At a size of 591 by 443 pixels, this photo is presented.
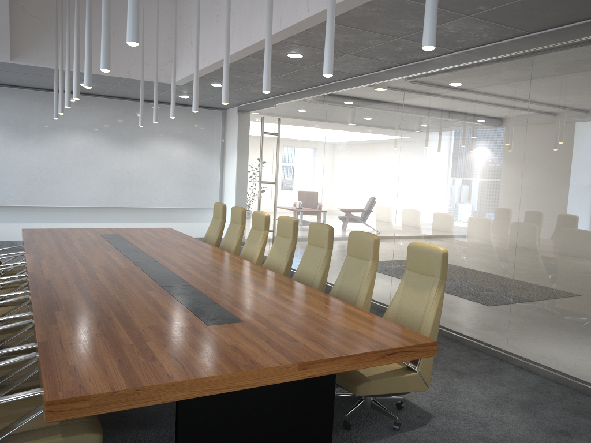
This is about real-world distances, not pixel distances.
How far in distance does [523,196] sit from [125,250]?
464cm

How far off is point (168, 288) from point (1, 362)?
4.94 feet

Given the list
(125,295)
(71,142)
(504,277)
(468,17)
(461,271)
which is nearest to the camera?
(125,295)

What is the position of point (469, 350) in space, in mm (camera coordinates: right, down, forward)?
(2011, 1498, 5916)

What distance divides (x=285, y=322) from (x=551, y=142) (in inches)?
134

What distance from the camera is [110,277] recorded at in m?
4.74

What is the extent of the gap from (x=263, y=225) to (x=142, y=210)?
640 cm

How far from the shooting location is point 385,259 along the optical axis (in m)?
7.44

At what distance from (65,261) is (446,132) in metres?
4.69

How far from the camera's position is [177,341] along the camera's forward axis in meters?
3.09

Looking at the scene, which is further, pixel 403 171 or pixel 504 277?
pixel 403 171

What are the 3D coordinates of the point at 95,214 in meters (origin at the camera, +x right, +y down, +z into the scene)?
(-4.65, -0.17, 11.91)

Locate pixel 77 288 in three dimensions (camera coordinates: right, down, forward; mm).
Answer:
(-1815, 560, 4264)

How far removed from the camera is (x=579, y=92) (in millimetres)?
4888

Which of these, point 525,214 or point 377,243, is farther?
point 525,214

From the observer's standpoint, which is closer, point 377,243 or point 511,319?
point 377,243

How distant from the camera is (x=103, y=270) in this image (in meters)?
5.06

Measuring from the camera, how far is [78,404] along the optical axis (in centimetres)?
229

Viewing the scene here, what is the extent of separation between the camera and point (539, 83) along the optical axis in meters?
5.26

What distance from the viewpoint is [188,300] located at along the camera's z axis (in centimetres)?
405

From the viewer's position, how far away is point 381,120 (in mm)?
7508

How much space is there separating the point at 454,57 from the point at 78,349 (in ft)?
17.6

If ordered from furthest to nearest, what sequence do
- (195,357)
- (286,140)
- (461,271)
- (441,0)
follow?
(286,140), (461,271), (441,0), (195,357)
